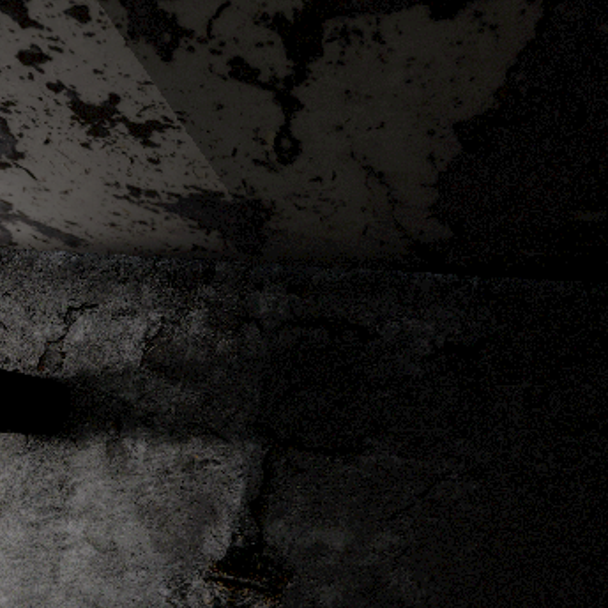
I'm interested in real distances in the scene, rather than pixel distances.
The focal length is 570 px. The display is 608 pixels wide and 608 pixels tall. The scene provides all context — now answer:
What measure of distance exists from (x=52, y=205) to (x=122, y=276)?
1.32 meters

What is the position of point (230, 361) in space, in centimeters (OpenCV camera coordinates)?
(-75, 58, 562)

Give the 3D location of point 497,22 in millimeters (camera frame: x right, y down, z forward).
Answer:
(762, -1120, 2341)

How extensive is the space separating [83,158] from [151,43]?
4.99 ft

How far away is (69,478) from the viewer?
18.4 feet

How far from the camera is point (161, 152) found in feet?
12.2

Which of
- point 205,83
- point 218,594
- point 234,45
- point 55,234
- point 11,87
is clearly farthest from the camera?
point 55,234

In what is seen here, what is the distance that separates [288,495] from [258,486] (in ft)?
0.98

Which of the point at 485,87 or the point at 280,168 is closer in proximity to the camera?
the point at 485,87

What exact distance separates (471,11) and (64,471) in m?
5.39

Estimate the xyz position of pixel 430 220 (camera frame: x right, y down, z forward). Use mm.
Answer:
(927, -621, 4293)

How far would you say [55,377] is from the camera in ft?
19.4

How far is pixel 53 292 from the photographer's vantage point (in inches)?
244

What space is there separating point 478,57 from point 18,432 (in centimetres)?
504

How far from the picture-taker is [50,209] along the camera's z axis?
5.02 meters

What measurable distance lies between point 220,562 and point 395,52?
14.8 ft

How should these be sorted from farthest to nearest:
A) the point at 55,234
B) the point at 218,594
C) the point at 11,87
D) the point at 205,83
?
the point at 55,234 → the point at 218,594 → the point at 11,87 → the point at 205,83

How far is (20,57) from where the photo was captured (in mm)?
2881

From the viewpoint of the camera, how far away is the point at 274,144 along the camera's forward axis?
3457mm

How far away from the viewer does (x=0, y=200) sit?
494 cm

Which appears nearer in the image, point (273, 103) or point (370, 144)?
point (273, 103)

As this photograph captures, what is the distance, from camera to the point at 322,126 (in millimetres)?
3212

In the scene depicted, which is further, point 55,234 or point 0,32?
point 55,234
